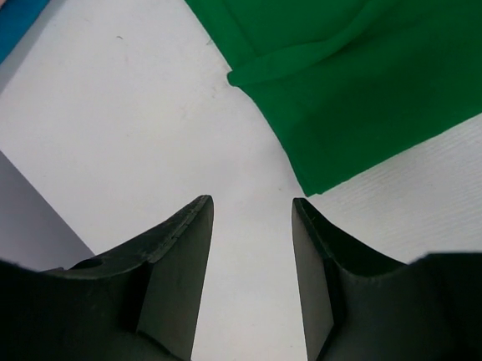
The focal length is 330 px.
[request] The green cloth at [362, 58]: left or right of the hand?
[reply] Right, judging by the image.
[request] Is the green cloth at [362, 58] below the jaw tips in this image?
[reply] No.
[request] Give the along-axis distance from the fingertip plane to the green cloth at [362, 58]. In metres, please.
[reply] The green cloth at [362, 58]: 0.078 metres.
